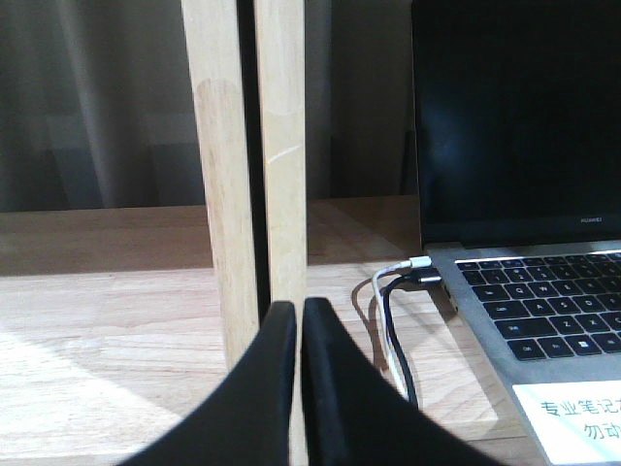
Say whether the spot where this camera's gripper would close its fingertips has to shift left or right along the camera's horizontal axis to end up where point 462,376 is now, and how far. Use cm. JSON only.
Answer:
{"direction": "right", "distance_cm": 10.5}

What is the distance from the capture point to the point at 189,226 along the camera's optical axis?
1.594 ft

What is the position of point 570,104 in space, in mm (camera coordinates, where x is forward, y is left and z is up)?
(421, -236, 96)

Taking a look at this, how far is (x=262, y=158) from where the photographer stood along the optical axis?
0.654 ft

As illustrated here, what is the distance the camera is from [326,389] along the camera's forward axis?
0.253 feet

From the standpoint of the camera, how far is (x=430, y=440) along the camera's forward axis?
62mm

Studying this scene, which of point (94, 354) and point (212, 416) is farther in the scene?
point (94, 354)

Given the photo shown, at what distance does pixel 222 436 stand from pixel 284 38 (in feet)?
0.47

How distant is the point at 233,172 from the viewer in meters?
0.19

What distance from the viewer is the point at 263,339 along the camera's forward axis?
0.10m

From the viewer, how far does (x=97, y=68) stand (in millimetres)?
557

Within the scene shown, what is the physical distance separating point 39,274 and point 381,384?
1.361 ft

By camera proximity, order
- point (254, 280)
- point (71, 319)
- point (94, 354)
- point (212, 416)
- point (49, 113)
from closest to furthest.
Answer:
point (212, 416) → point (254, 280) → point (94, 354) → point (71, 319) → point (49, 113)

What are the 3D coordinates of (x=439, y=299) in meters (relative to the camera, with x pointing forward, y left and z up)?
(0.379, -0.110, -0.068)

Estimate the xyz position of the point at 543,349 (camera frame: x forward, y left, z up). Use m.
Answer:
(0.313, -0.158, -0.088)

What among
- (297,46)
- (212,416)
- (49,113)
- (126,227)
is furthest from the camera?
(49,113)

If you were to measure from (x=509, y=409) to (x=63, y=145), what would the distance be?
569 millimetres

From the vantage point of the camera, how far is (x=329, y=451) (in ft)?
0.20

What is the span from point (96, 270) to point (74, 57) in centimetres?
27.1

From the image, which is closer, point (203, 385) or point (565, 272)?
point (203, 385)

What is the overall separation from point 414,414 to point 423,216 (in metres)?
0.37

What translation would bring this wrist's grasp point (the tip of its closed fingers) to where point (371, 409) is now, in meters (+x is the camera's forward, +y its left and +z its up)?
(-0.049, -0.010, 0.001)

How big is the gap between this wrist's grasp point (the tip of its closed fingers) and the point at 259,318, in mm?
115

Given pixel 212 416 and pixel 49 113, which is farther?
pixel 49 113

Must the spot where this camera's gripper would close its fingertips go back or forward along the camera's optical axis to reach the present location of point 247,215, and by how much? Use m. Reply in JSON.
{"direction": "forward", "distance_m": 0.084}

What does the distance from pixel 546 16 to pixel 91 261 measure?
17.46 inches

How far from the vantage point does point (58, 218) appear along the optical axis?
50.7cm
